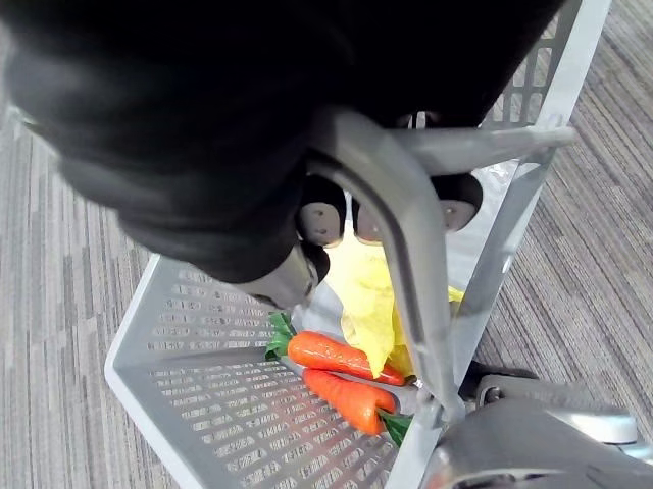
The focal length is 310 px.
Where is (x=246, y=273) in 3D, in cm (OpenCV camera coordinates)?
(-1.8, 0.4, 7.8)

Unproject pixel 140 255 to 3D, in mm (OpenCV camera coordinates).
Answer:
(-539, -4, 933)

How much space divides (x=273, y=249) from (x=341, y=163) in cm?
2.7

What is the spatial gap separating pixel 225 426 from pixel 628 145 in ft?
2.609

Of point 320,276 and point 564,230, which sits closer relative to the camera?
point 320,276

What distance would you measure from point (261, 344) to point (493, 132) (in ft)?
1.210

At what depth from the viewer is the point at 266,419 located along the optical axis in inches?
11.27

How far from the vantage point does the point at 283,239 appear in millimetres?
77

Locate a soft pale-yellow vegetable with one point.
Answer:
(373, 295)

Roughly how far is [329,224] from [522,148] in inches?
2.20

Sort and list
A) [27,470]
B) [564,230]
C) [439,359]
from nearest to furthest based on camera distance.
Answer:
1. [439,359]
2. [564,230]
3. [27,470]

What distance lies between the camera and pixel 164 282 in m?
0.291

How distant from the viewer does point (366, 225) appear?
0.308 ft

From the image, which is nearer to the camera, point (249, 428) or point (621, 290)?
point (249, 428)

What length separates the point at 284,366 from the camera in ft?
1.255

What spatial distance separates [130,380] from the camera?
0.869ft

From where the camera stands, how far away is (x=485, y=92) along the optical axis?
62mm

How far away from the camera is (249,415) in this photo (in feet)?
0.929
